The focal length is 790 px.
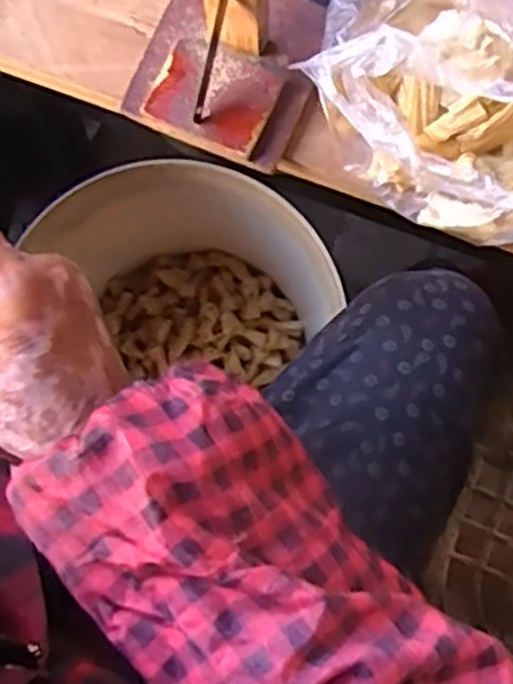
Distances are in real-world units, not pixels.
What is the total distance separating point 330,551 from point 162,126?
32.7 centimetres

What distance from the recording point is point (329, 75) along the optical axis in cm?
49.1

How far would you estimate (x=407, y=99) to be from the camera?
0.529 metres

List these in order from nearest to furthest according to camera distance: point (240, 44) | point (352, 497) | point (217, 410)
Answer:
point (217, 410) → point (352, 497) → point (240, 44)

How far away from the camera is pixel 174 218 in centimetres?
78.4

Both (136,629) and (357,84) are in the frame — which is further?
(357,84)

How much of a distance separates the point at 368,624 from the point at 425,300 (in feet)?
0.825

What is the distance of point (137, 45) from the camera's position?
0.551 meters

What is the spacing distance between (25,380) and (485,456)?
0.770 metres

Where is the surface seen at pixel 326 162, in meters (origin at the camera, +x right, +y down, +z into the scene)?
(0.049, -0.126, 0.544)

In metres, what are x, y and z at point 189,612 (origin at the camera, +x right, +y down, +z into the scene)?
(-0.023, 0.092, 0.282)

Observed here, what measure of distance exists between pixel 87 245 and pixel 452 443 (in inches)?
17.54

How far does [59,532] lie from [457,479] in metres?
0.281

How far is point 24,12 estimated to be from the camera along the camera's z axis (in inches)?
22.10

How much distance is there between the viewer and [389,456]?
1.553ft

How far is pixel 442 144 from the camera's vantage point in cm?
51.8

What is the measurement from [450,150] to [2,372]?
1.139 feet

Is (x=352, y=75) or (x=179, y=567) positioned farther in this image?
(x=352, y=75)

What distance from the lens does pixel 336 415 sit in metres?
0.486

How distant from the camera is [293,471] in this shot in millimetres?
337

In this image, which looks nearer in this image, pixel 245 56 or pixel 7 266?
pixel 7 266

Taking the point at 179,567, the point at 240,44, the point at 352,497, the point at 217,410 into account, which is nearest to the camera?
the point at 179,567

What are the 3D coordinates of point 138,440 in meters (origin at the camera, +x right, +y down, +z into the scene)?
(-0.041, 0.034, 0.279)
